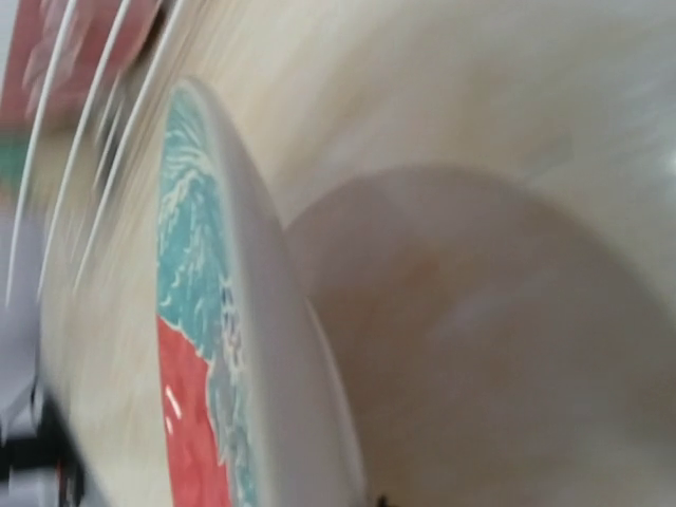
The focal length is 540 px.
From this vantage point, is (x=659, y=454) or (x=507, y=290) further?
(x=507, y=290)

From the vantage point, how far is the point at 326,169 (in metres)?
0.21

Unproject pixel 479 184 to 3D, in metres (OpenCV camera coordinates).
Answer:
(0.042, -0.020, 0.152)

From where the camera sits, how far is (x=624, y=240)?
0.12 meters

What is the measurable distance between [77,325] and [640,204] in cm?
55.0

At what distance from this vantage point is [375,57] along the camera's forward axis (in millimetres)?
186

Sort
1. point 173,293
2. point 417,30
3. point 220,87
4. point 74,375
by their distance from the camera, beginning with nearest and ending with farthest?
1. point 417,30
2. point 173,293
3. point 220,87
4. point 74,375

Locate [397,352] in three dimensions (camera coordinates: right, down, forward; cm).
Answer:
(2.2, 3.3, 17.7)

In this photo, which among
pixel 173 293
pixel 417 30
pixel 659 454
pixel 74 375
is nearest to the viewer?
pixel 659 454

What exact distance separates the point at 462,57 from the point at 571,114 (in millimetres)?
43

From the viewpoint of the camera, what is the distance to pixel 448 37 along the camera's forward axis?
16.0 centimetres

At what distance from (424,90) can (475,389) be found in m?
0.09

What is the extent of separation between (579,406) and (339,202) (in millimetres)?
111

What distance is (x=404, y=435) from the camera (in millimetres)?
173

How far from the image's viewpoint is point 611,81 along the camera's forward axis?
120mm

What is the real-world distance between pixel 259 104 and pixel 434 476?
0.18 m

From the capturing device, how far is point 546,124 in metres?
0.14

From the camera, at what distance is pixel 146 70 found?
14.73 inches

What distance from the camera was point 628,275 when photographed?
0.12m

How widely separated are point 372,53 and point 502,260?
9.1 cm

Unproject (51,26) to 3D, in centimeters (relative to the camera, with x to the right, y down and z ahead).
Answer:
(-16.5, -13.3, 28.1)

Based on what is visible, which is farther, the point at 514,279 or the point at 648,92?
the point at 514,279

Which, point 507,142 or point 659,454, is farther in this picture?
point 507,142
